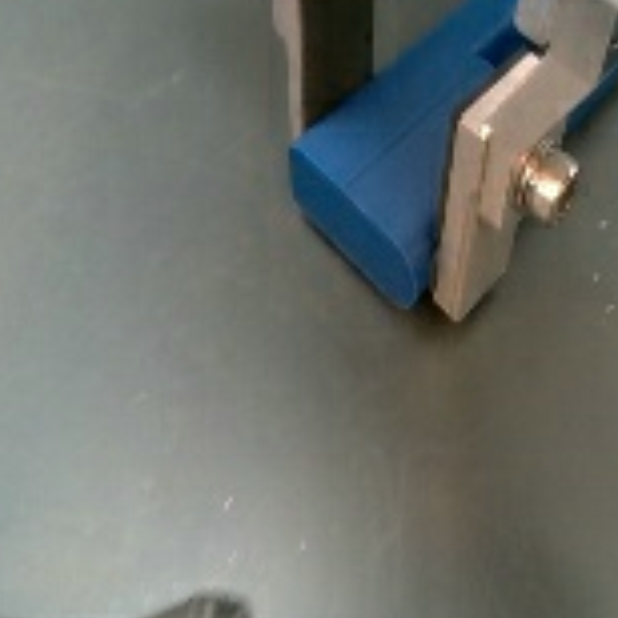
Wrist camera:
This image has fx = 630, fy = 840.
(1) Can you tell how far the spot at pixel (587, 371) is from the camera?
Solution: approx. 0.134 metres
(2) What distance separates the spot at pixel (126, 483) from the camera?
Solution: approx. 0.127 metres
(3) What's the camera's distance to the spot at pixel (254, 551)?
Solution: approx. 0.119 metres
